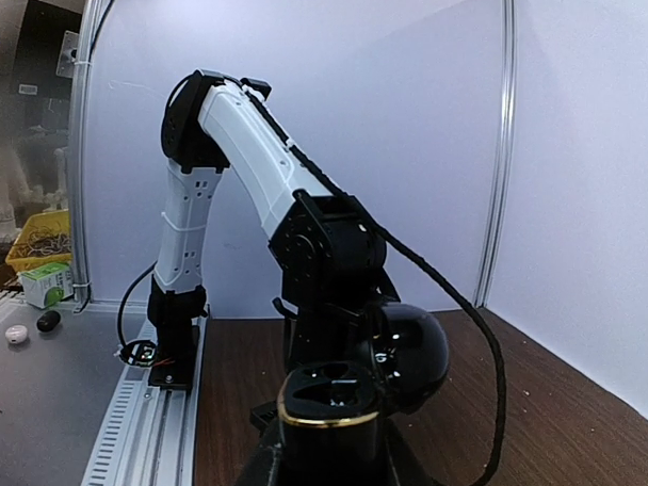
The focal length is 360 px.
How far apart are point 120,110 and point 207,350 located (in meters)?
0.509

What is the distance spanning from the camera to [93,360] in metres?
0.498

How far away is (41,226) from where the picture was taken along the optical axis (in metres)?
0.843

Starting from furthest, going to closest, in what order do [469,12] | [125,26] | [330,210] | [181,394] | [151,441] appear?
[469,12]
[125,26]
[181,394]
[151,441]
[330,210]

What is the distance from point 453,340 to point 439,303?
0.208 metres

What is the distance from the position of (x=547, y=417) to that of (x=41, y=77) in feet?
3.970

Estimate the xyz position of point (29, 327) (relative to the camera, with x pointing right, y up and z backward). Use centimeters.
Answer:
(-59.2, -16.9, -54.4)

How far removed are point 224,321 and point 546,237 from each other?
0.743m

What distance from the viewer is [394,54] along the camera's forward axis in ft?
2.422

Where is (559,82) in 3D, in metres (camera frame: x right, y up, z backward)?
(0.546, 0.374, -0.660)

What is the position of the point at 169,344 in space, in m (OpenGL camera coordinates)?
(-0.249, -0.164, -0.534)

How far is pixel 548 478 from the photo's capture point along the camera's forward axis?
0.329m

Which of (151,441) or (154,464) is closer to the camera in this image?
(154,464)

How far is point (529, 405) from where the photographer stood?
1.584ft

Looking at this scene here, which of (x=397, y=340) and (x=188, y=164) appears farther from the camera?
(x=188, y=164)

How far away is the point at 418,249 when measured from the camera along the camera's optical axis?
86.6cm

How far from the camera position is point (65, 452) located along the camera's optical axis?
11.99 inches

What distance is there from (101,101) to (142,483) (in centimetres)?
68.9

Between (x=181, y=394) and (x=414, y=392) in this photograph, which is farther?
(x=181, y=394)

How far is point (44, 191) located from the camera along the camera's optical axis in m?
0.971

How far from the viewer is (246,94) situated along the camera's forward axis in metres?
0.342

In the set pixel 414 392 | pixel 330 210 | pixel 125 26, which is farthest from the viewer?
pixel 125 26

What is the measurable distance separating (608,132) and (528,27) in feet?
1.267
